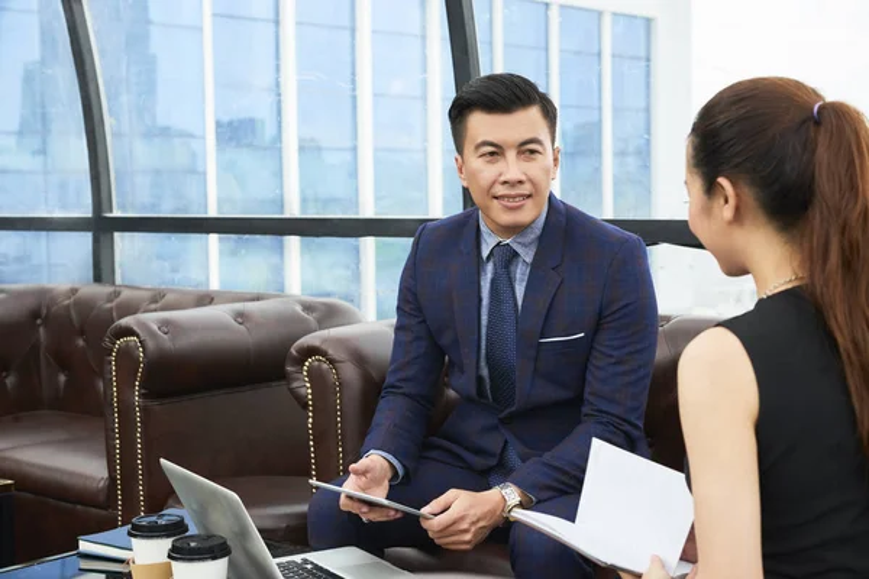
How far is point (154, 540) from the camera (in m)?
2.922
